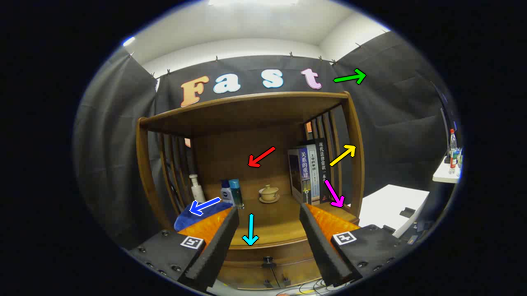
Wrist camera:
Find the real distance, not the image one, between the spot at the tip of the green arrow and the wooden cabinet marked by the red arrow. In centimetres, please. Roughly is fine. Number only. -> 156
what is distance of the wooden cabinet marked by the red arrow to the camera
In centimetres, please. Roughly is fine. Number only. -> 64
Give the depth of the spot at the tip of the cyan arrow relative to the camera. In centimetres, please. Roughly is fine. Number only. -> 28
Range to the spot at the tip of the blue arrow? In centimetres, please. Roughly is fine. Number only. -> 38
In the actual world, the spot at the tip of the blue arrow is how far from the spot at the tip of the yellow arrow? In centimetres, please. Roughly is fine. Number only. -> 55
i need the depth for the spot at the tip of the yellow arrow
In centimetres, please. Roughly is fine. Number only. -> 31
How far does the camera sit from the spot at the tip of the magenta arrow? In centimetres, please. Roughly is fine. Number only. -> 38
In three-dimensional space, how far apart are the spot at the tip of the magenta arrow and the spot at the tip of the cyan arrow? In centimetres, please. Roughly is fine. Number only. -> 32
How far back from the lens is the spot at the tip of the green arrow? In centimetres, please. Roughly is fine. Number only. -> 91
